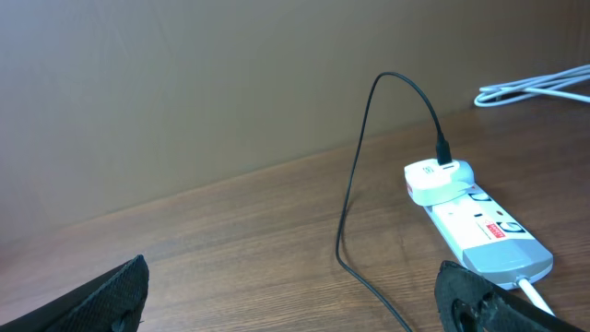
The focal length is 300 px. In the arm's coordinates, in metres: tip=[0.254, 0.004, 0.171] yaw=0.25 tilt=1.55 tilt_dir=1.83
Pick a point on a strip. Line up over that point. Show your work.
Strip: pixel (480, 224)
Where the gripper would land: below the image
Gap right in the image ≈ 0.142 m
Gap up in the image ≈ 0.170 m
Image right, in the arm's axes = (cos(yaw), sin(yaw)) = (cos(0.25), sin(0.25)) = (0.969, 0.247)
Image up, in the arm's axes = (-sin(yaw), cos(yaw)) = (-0.247, 0.969)
Move = gap right × image right + gap up × image up = 0.142 × (0.969, 0.247) + 0.170 × (-0.247, 0.969) = (0.096, 0.200) m
Target = tip + move = (0.254, 0.004) + (0.096, 0.200) = (0.350, 0.204) m
Distance to move = √(0.096² + 0.200²) = 0.222 m
Already lined up (within 0.02 m)? 0.222 ≥ 0.02, so no
